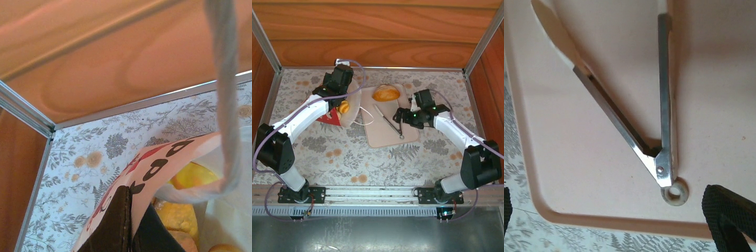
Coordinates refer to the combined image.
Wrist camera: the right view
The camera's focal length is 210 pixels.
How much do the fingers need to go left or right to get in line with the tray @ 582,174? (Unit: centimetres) That's 2.6 cm to the left.
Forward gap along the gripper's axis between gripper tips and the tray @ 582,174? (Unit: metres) 0.114 m along the approach axis.
